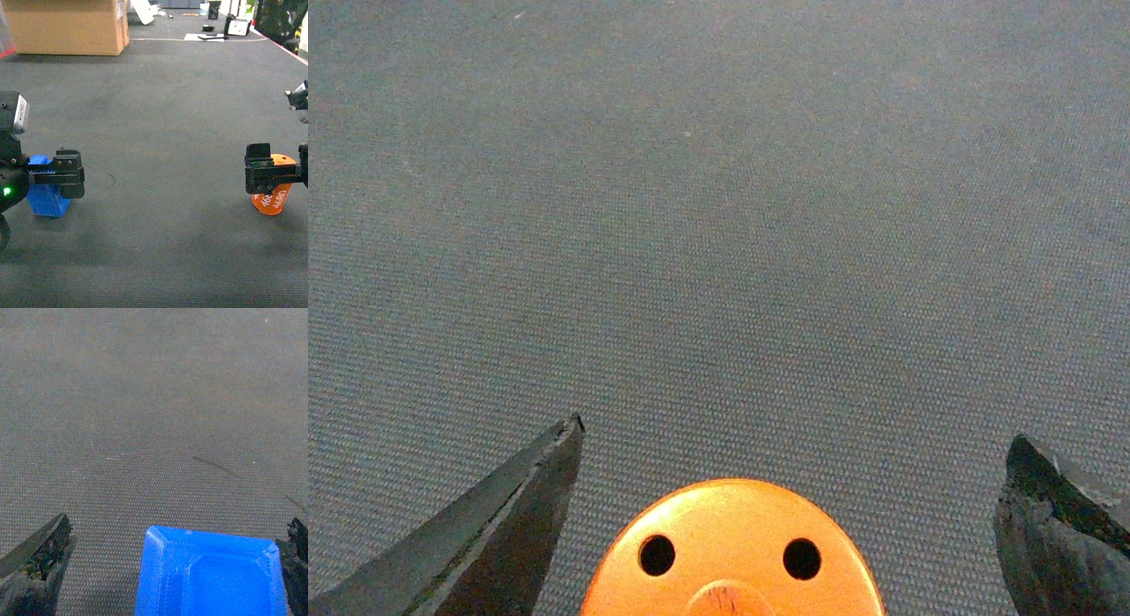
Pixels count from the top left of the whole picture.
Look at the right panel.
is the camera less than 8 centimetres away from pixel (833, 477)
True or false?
false

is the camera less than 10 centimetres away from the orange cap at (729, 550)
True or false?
true

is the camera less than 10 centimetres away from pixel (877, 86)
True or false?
false

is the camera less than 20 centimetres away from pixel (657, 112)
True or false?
false

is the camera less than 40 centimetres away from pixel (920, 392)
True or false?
true

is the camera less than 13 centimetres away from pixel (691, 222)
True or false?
false

